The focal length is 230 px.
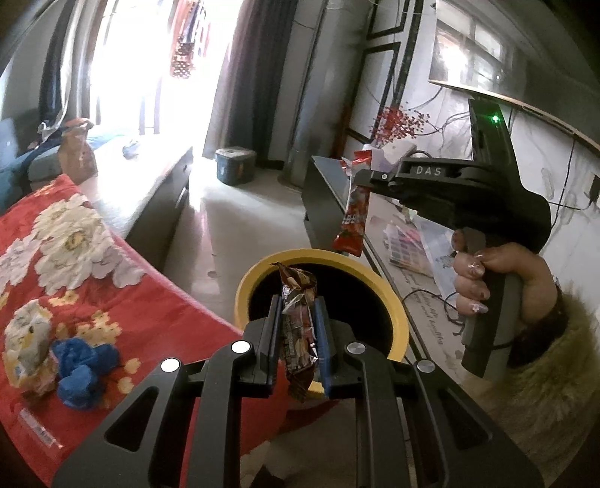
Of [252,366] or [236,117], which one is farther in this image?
[236,117]

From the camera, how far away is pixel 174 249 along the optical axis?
41.27 inches

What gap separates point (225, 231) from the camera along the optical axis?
4.102ft

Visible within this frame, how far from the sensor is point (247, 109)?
1.590 meters

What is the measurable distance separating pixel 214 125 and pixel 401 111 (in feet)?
4.880

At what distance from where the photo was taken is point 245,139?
1.750 meters

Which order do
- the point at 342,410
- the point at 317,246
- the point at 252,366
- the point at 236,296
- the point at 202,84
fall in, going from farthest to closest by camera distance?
the point at 202,84, the point at 317,246, the point at 342,410, the point at 236,296, the point at 252,366

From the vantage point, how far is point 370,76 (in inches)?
49.94

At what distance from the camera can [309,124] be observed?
1.538 metres

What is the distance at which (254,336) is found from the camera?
0.084 m

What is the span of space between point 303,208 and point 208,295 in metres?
0.943

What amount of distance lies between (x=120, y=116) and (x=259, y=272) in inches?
102.62

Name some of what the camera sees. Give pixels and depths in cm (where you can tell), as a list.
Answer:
- yellow-rimmed trash bin (398, 323): 32.6 cm
- brown snack wrapper (298, 338): 9.9 cm
- red snack packet (354, 214): 21.9 cm
- furry sleeve (544, 375)
- red floral blanket (75, 240)
- pale wrapper (28, 342)

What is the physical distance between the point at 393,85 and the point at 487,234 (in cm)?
138.8

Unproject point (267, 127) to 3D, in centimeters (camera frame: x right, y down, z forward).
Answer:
(-26.5, -101.3, 176.2)

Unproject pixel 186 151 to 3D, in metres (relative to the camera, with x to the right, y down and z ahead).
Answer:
(-0.618, -0.519, 1.083)

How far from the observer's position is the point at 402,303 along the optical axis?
0.470 m

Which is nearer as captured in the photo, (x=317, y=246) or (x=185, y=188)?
(x=317, y=246)
